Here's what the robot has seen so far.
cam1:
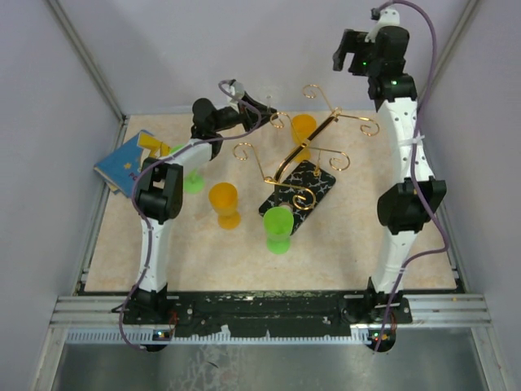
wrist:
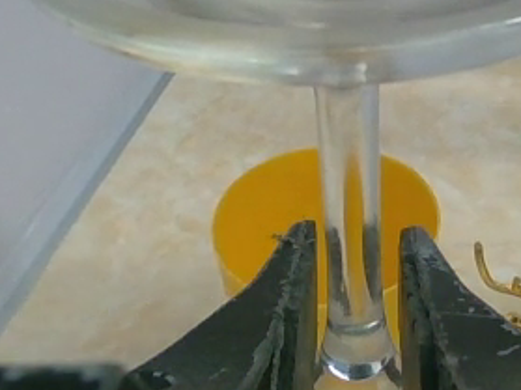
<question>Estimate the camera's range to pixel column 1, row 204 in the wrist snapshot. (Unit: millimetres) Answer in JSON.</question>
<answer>{"value_mm": 496}</answer>
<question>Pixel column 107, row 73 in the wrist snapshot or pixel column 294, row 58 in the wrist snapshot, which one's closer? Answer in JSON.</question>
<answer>{"value": "pixel column 294, row 58 in the wrist snapshot"}</answer>
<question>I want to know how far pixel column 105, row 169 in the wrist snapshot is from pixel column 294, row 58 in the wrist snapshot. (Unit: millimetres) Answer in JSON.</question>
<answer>{"value_mm": 497}</answer>
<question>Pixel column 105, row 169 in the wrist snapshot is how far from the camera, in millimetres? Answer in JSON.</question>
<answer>{"value_mm": 577}</answer>
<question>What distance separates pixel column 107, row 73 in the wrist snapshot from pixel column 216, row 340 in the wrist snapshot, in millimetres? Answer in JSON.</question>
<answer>{"value_mm": 536}</answer>
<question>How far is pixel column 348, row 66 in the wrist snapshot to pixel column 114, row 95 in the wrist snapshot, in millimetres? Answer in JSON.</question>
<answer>{"value_mm": 544}</answer>
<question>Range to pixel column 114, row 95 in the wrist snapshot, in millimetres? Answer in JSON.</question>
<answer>{"value_mm": 618}</answer>
